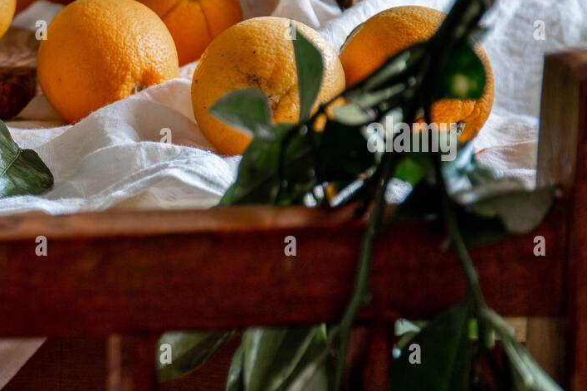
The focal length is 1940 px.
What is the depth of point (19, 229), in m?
0.678
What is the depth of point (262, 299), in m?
0.685
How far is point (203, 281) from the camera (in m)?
0.683
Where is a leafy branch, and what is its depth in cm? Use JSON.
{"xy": [387, 193], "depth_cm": 71.1}
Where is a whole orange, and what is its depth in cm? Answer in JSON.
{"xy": [400, 38], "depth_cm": 91.6}
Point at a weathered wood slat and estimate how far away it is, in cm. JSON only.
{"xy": [80, 276], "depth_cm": 68.0}
